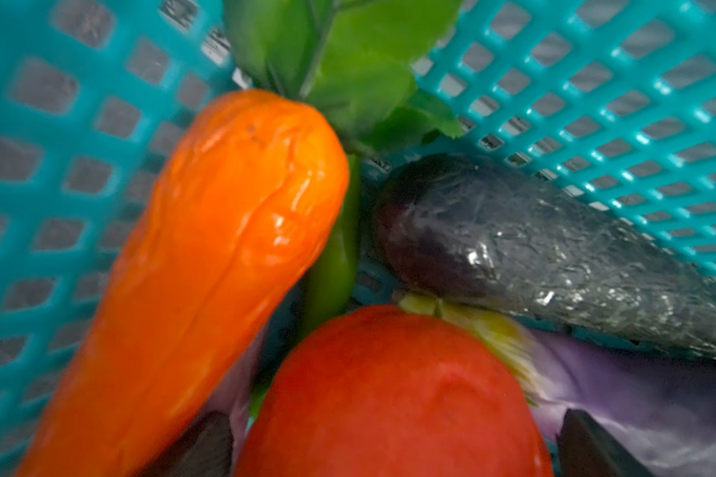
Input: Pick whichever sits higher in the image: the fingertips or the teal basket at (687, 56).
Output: The teal basket at (687, 56).
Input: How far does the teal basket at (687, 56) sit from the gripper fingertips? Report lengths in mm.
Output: About 96 mm.
